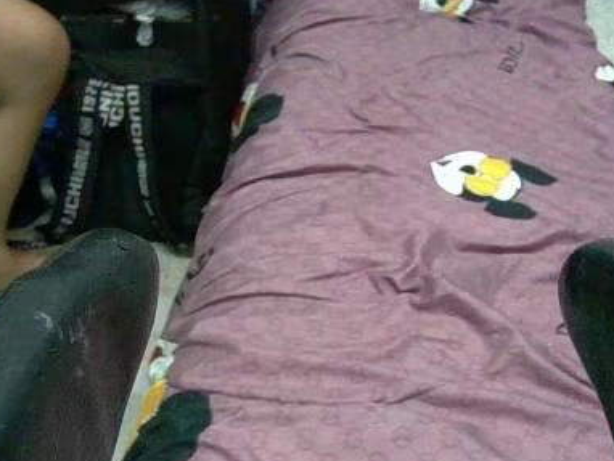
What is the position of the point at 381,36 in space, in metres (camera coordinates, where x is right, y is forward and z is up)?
(0.112, 0.971, 0.290)

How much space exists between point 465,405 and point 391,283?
136 mm

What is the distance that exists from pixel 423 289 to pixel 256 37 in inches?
29.18

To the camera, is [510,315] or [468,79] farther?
[468,79]

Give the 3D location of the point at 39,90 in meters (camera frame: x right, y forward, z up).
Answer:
(-0.372, 0.914, 0.195)

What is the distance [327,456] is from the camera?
0.45m

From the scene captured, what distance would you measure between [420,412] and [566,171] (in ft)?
1.29

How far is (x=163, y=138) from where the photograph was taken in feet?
3.71

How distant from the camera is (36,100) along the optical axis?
92.0cm

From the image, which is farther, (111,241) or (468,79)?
(468,79)

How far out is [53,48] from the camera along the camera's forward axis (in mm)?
899

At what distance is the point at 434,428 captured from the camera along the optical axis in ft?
1.51

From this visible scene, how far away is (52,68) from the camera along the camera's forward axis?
2.980 feet

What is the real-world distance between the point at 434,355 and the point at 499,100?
45.3 centimetres

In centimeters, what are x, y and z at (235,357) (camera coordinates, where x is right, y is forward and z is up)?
(-5.7, 52.3, -10.1)

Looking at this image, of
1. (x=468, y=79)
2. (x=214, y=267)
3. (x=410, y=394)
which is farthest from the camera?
(x=468, y=79)

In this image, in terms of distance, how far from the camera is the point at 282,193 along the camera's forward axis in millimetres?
692

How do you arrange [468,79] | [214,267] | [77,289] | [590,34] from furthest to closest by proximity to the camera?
[590,34]
[468,79]
[214,267]
[77,289]

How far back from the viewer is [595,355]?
0.09 meters

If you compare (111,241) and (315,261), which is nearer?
(111,241)

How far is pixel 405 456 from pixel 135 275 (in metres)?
0.39

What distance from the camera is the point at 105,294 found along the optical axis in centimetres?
7.9

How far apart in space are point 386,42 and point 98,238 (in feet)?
3.03
